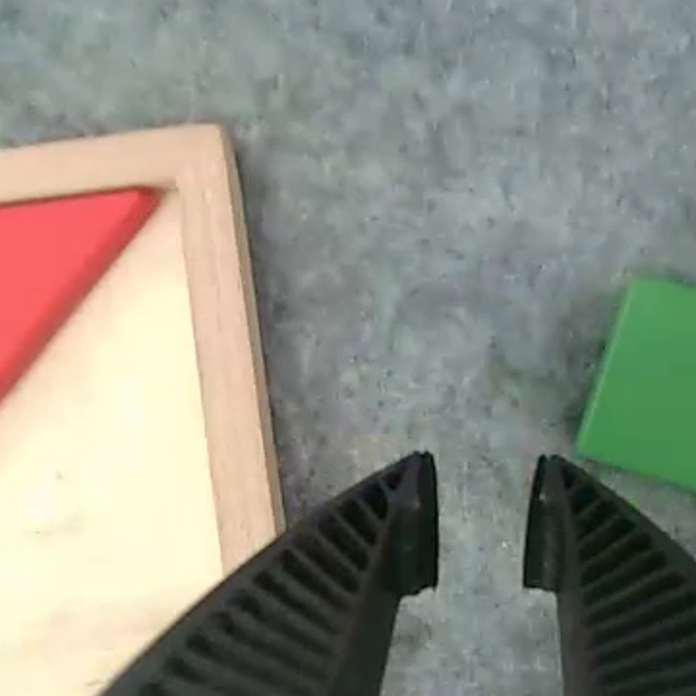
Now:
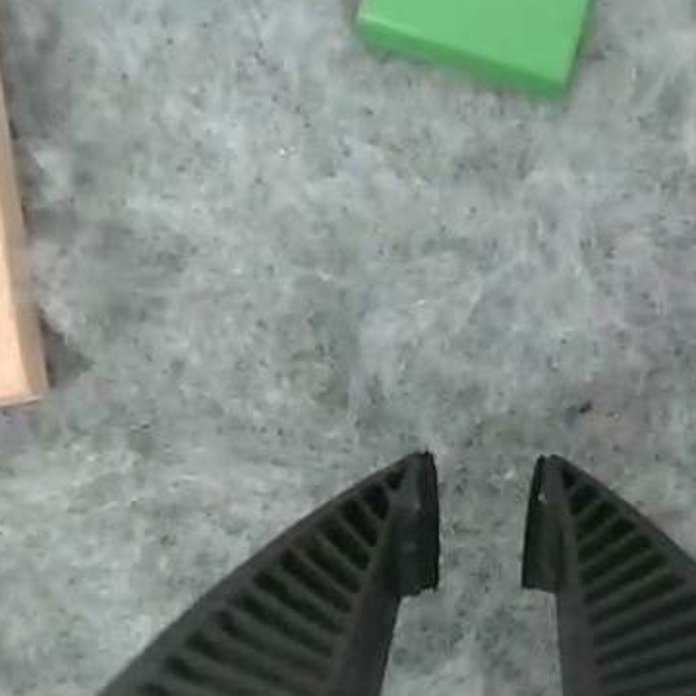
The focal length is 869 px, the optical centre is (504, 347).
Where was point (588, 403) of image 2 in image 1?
out of view
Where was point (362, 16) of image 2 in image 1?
[582, 449]
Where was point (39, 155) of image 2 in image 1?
hidden
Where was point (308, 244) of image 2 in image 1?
[524, 631]
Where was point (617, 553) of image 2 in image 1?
on the gripper
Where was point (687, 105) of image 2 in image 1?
out of view
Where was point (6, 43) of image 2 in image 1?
[282, 456]
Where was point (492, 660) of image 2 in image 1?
out of view
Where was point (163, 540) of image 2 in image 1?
out of view
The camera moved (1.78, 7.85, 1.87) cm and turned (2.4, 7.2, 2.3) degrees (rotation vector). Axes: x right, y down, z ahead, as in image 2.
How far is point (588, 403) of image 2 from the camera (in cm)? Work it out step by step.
Match in image 1: out of view, so can't triangulate
Estimated depth ≈ 14.9 cm
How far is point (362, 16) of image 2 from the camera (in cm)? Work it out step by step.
Match in image 1: (582, 449)
Lens distortion: small
With the camera's turn undone = (582, 449) rotated by (-2.4, -7.2, -2.3) degrees = (477, 485)
Parallax in y = 485 − 16 = 469 px
Pixels from centre = 485 − 347 = 138 px
Depth = (focal length × move down − pixels from centre × move ahead) ÷ parallax = (869 × 7.85 − 138 × 1.87) ÷ 469 = (6821.65 − 258.06) ÷ 469 = 6563.59 ÷ 469 = 14.0 cm
